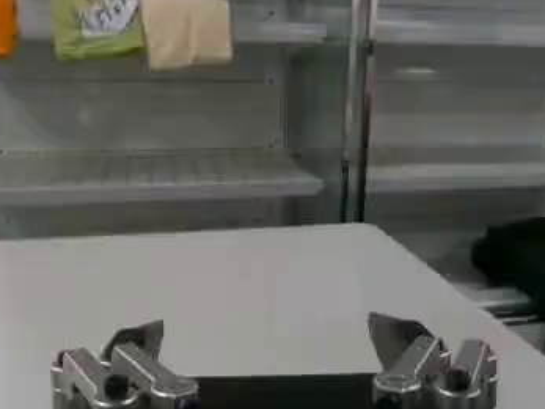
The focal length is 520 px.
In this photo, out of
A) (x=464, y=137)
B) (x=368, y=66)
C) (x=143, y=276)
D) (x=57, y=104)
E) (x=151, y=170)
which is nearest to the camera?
(x=143, y=276)

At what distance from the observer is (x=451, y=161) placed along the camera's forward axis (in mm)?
1570

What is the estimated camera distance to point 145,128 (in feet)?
5.133

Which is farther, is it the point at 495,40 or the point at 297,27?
the point at 495,40

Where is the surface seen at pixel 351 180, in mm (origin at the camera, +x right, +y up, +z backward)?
(181, 56, -1217)

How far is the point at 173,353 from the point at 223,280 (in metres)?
0.152

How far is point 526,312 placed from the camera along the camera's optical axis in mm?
1430

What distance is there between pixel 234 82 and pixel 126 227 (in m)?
0.551

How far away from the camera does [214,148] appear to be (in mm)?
1622

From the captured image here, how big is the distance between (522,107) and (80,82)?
1.441m

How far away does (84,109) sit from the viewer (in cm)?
151.7

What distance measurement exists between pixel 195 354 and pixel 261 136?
1262 mm

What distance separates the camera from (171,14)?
114.7 cm

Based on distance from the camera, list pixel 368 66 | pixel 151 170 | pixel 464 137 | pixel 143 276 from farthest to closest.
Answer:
1. pixel 464 137
2. pixel 151 170
3. pixel 368 66
4. pixel 143 276

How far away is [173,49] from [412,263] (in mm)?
773

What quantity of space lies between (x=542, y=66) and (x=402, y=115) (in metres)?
0.519

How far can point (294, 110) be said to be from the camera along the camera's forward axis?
1610 millimetres

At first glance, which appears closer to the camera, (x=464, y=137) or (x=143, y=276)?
(x=143, y=276)

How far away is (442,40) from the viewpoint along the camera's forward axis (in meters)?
1.298

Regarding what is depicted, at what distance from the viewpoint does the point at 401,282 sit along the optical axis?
1.875 feet

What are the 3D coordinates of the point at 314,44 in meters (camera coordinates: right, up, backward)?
(0.101, 0.385, -1.275)

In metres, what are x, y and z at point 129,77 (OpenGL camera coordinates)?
(-0.419, 0.369, -1.520)

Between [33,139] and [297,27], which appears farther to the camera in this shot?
[33,139]
